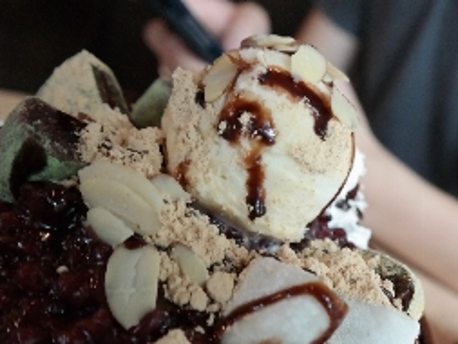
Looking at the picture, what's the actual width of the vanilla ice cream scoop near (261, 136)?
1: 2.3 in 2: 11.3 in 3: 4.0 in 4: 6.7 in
1
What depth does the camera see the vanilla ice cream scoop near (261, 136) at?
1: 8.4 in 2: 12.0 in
2
